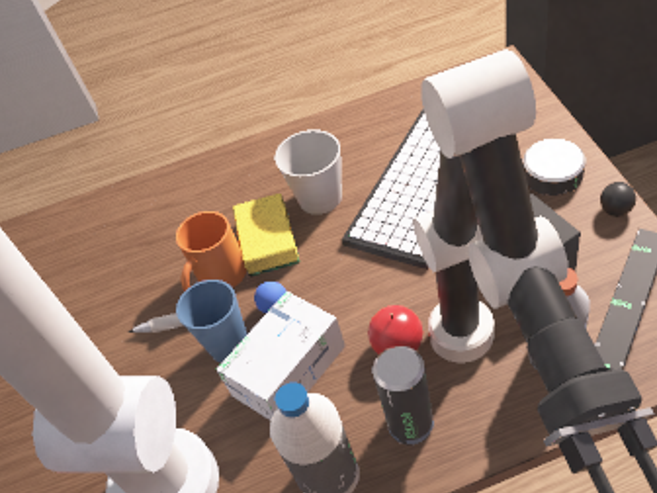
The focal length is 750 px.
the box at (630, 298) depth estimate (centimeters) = 84.4
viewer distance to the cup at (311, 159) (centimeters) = 109.8
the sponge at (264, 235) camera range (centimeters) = 103.3
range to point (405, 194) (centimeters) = 105.9
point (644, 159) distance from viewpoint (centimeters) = 198.1
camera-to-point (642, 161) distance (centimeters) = 197.8
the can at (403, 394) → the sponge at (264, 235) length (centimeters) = 37.5
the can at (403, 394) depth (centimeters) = 73.6
